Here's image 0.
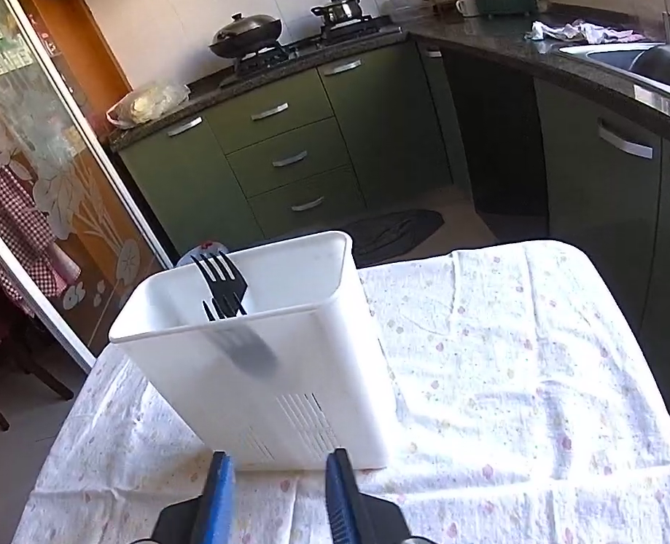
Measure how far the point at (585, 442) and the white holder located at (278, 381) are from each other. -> 213 mm
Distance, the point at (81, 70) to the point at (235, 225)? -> 1033 mm
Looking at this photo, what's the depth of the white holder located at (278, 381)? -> 238 mm
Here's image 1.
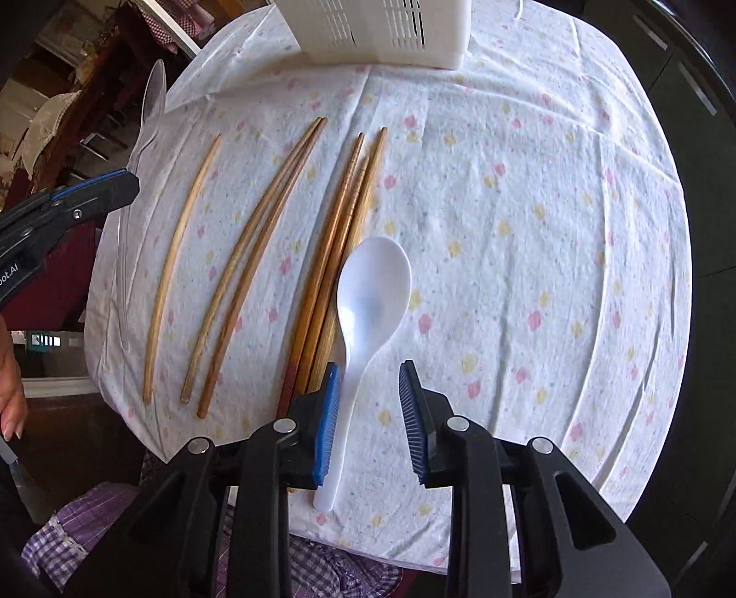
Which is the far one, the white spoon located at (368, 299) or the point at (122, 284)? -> the point at (122, 284)
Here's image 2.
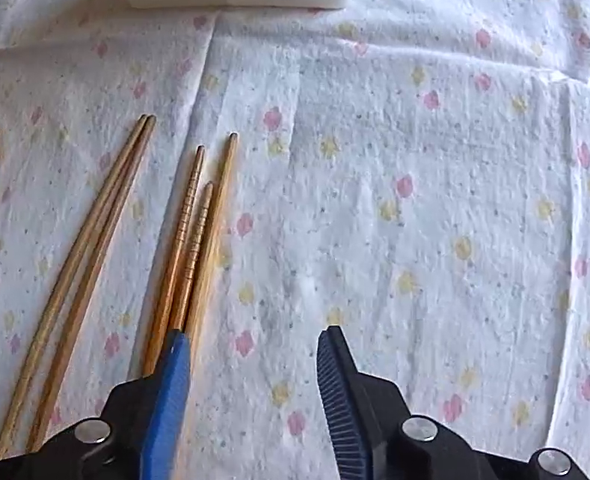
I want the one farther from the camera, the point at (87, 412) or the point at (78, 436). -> the point at (87, 412)
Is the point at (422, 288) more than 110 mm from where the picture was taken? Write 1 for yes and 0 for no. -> 1
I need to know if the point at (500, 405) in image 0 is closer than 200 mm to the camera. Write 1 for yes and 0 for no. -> 0
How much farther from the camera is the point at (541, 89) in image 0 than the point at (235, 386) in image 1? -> 650 mm
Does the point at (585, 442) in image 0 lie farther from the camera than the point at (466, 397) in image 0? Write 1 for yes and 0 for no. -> 0
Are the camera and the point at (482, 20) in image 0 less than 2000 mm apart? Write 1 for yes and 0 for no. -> 1
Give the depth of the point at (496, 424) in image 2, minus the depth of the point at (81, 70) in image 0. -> -1475 mm
